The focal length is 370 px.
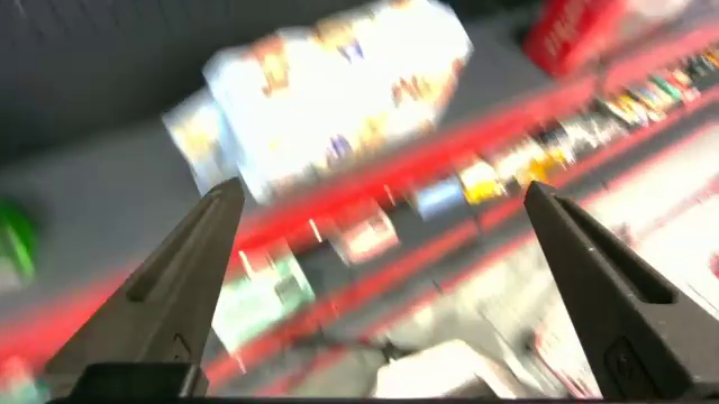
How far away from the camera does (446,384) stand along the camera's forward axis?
0.944 meters

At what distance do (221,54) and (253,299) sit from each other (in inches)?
15.14

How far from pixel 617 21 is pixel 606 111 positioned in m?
0.719

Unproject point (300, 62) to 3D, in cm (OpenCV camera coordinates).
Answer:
(-4.4, -11.0, 27.5)

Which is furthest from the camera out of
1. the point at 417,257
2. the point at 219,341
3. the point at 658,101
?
the point at 658,101

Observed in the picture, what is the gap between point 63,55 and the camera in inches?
15.07

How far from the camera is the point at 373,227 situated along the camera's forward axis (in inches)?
28.98

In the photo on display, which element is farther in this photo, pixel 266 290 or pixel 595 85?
pixel 266 290

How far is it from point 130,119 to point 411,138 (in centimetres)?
27.6

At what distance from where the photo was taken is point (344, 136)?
305 millimetres

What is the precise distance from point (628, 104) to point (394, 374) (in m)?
0.967

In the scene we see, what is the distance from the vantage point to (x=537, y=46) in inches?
17.88

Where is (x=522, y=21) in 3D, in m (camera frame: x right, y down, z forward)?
(0.218, -0.250, 0.489)

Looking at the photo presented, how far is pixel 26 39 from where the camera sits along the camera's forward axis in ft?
1.195

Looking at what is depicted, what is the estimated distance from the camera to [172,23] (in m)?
0.419

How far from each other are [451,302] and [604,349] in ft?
4.023

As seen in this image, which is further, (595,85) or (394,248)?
(394,248)

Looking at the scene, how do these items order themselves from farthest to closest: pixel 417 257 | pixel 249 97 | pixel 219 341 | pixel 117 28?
pixel 417 257 > pixel 219 341 > pixel 117 28 > pixel 249 97

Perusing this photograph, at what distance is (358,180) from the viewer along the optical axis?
351 mm

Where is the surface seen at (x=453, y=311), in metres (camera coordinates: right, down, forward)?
(0.320, 0.350, 1.258)

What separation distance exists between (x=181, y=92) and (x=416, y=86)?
0.797 ft

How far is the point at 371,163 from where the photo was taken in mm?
355

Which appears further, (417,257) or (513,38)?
(417,257)
